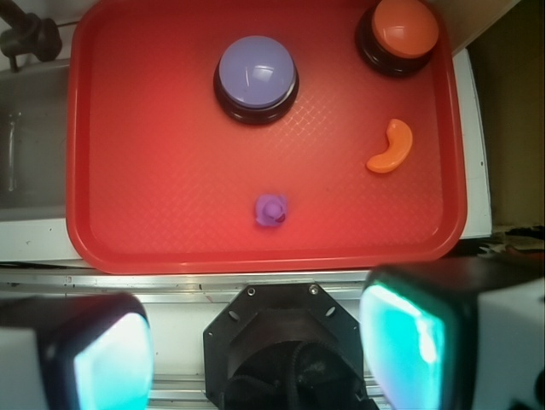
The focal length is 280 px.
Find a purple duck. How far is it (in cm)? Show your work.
Pixel: (271, 211)
Endpoints: (255, 210), (287, 210)
Size in pixels = 287 - 255 = 32 px
Physical size ≈ 3.1 cm
Depth = focal length · physical size / size in pixels = 280 · 3.1 / 32 = 27.1 cm
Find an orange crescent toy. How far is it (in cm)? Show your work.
Pixel: (392, 148)
Endpoints: (379, 174), (406, 124)
Size in pixels = √((406 - 379)² + (174 - 124)²) = 57 px
Physical size ≈ 5.8 cm
Depth = focal length · physical size / size in pixels = 280 · 5.8 / 57 = 28.5 cm
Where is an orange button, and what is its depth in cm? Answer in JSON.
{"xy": [405, 28], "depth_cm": 26.3}
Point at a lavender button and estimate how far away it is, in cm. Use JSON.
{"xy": [257, 72], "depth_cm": 25.9}
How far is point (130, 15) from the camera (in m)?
0.294
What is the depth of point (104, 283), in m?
0.289
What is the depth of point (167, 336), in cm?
28.5
